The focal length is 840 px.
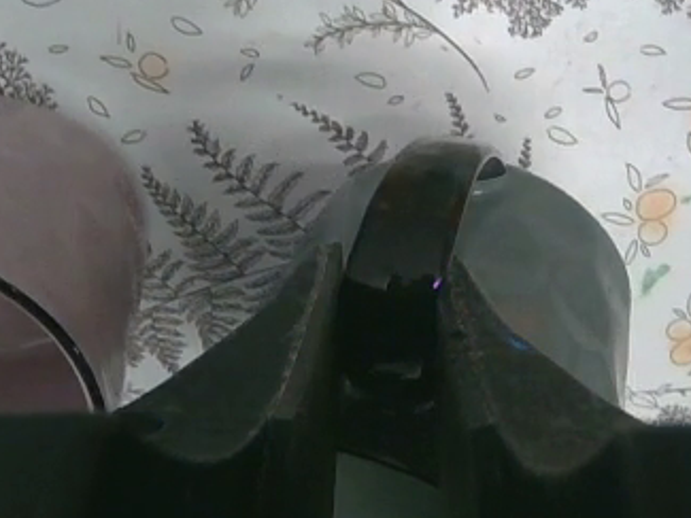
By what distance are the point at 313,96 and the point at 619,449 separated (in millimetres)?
204

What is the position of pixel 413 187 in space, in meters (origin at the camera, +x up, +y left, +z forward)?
(0.012, -0.011, 0.135)

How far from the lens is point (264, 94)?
228 millimetres

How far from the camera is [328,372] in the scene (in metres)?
0.095

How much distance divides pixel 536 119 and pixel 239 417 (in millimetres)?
179

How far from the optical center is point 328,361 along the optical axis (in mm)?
96

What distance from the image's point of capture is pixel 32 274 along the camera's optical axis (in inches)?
6.33

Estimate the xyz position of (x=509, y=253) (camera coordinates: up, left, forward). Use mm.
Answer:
(1, -34, 171)

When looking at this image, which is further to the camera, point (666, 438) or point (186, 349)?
point (186, 349)

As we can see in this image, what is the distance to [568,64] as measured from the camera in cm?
23.0

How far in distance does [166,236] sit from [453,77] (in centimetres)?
9.5

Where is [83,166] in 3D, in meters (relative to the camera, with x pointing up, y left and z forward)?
(0.023, 0.065, 0.211)

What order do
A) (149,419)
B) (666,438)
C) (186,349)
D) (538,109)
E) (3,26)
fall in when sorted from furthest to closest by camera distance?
(186,349), (538,109), (3,26), (149,419), (666,438)

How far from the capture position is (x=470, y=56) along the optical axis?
0.227 m

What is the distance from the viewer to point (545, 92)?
0.234 meters

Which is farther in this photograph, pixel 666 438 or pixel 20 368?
pixel 20 368

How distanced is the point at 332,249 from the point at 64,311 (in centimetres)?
5.6

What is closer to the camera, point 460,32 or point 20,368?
point 460,32

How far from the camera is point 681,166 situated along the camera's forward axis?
0.249m

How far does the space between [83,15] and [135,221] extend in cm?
5.7

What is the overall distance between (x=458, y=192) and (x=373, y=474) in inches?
1.79

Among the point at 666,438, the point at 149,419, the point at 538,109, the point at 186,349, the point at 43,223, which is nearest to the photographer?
the point at 666,438

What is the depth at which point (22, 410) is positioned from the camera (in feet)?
0.750
